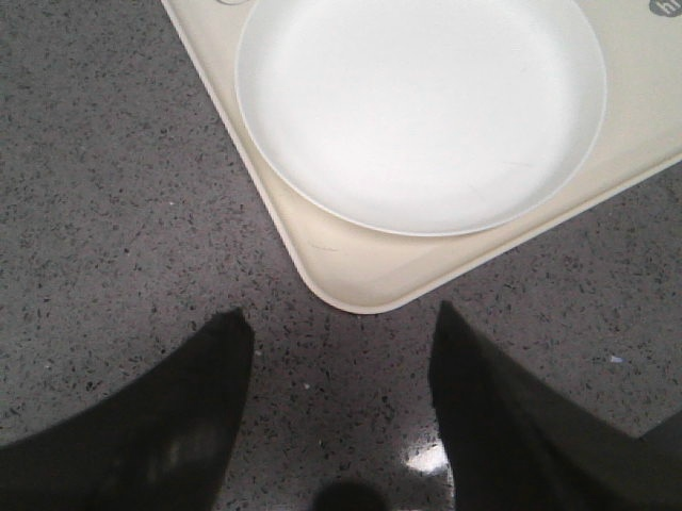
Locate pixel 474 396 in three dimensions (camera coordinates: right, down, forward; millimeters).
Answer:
(24, 30, 96)

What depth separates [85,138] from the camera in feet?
0.895

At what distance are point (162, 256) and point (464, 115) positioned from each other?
16.8 centimetres

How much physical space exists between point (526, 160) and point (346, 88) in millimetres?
101

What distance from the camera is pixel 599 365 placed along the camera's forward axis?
0.231 meters

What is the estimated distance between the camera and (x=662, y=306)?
0.787 feet

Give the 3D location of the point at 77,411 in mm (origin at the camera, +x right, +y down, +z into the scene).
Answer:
(-113, 76, 224)

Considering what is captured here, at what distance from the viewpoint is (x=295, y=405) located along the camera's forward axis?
0.225 m

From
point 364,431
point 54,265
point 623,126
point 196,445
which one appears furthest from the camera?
point 623,126

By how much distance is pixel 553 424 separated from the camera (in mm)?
76

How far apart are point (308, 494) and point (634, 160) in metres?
0.222

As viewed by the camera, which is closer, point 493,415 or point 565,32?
point 493,415

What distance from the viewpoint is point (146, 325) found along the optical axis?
23.8cm

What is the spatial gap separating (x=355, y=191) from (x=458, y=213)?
0.169 ft

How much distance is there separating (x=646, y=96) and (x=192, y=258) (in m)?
0.249

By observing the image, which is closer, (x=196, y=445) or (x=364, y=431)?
(x=196, y=445)

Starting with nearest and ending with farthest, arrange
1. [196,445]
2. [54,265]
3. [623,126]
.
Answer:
[196,445]
[54,265]
[623,126]

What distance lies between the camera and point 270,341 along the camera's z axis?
23.5 cm

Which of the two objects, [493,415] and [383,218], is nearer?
[493,415]

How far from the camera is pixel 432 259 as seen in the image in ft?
0.811

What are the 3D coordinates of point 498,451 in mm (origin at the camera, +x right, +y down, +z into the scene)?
(25, 36, 86)

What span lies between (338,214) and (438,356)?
12.9 cm

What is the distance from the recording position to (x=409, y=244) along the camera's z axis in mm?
250
